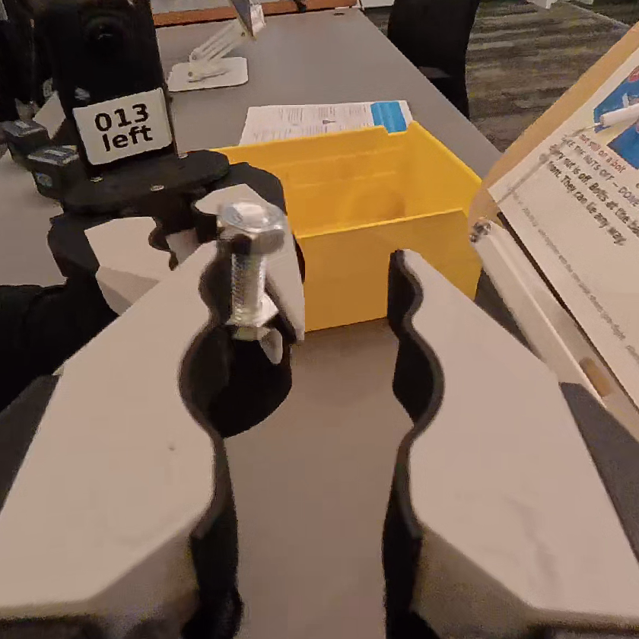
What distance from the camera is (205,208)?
0.23m

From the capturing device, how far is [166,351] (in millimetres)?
98

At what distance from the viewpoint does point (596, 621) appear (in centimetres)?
6.3

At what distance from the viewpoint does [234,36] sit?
4.179 ft

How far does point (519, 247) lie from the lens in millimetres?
289

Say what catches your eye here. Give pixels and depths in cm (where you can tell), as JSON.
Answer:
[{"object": "yellow bin", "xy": [370, 216]}, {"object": "grey table", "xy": [315, 74], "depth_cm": 127.3}, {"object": "bolt", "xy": [250, 279], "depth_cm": 16.0}]

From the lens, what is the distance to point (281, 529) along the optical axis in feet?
1.24

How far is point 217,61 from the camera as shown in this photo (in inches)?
52.18

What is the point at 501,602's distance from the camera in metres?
0.07

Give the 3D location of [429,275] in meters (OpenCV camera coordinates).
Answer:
(0.021, -0.009, 0.121)

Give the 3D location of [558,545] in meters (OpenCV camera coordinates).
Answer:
(0.027, 0.026, 0.070)
